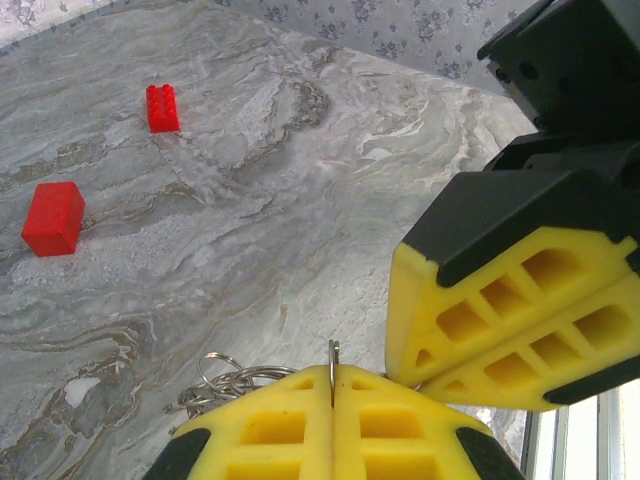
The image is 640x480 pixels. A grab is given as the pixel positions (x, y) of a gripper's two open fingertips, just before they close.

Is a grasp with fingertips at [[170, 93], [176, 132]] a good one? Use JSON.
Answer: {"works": true}

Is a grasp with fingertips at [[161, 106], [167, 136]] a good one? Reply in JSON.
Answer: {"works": false, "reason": "finger_hits_object"}

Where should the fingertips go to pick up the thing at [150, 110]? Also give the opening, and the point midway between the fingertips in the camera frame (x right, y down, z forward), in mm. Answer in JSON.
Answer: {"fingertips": [[139, 114], [186, 110]], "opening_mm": 53, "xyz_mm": [-189, -150, 458]}

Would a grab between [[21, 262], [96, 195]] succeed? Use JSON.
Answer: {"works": true}

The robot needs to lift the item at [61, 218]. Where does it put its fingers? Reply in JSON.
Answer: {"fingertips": [[19, 262], [92, 193]]}

